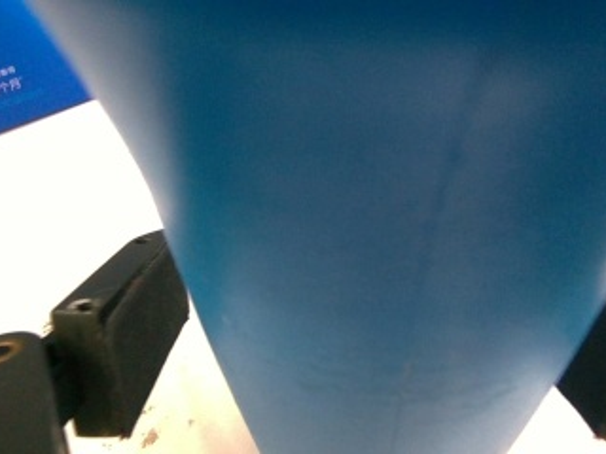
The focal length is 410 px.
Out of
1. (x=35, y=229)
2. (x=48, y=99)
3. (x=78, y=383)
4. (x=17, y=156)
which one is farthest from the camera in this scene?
(x=48, y=99)

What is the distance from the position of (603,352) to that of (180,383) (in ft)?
0.458

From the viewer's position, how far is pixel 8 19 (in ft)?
0.863

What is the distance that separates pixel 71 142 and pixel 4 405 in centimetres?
27.3

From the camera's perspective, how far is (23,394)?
0.174 ft

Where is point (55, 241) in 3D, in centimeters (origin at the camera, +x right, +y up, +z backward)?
(-13.2, -0.8, -21.9)

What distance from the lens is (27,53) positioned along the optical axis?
0.278 m

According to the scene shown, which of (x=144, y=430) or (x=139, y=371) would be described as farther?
(x=144, y=430)

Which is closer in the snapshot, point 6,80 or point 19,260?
point 19,260

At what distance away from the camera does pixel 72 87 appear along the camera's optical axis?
0.306m

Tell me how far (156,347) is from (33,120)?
297 millimetres

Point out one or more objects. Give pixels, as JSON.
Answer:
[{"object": "bottle", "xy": [396, 190]}]

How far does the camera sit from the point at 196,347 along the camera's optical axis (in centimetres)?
17.1

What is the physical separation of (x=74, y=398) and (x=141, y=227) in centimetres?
16.4

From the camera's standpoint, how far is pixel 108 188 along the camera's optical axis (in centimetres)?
24.5

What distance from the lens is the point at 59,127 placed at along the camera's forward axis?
11.69 inches

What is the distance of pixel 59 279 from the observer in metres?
0.202

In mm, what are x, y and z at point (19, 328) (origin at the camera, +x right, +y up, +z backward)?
(-127, -46, -184)
